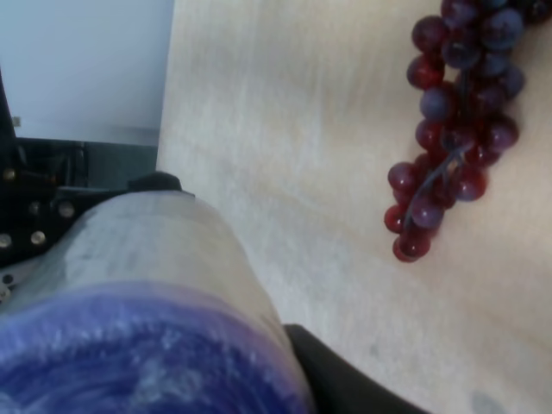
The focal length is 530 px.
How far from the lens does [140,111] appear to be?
77.2 cm

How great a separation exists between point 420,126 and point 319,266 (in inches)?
7.88

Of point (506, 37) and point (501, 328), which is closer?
point (506, 37)

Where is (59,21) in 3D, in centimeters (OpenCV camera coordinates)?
(-28.6, -25.4, 69.0)

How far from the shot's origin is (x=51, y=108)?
724 mm

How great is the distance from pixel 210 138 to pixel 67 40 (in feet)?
0.781

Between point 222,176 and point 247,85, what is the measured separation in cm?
11.3

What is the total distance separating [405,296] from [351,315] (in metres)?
0.070

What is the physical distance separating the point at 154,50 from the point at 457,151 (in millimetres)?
562

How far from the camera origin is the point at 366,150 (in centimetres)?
41.9

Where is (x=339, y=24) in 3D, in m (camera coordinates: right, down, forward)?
(0.049, -0.162, 0.446)

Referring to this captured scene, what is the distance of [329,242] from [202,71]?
0.329 meters

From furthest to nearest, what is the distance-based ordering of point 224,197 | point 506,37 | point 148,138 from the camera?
point 148,138 > point 224,197 > point 506,37

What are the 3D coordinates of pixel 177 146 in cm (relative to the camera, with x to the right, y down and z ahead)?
(-14.9, -10.3, 75.9)

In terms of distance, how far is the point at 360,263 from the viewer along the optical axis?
430 millimetres

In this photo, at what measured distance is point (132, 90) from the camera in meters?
0.756

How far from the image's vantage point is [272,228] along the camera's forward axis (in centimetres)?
54.1

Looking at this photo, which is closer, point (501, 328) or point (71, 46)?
point (501, 328)

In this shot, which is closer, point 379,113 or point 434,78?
point 434,78

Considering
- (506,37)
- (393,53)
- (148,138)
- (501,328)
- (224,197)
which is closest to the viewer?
(506,37)

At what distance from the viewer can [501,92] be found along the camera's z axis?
11.34 inches

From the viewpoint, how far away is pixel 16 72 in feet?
2.266

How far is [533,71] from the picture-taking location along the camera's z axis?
0.970 ft
